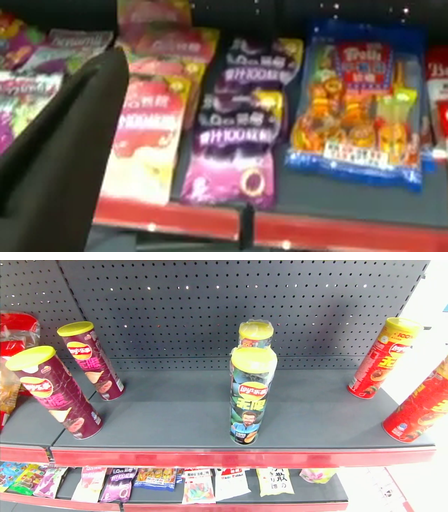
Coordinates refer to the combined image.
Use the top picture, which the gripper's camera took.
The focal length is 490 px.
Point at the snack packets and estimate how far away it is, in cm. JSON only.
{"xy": [352, 104], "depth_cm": 59.8}
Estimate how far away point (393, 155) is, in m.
0.562
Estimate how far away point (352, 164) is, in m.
0.557
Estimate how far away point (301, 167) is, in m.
0.575
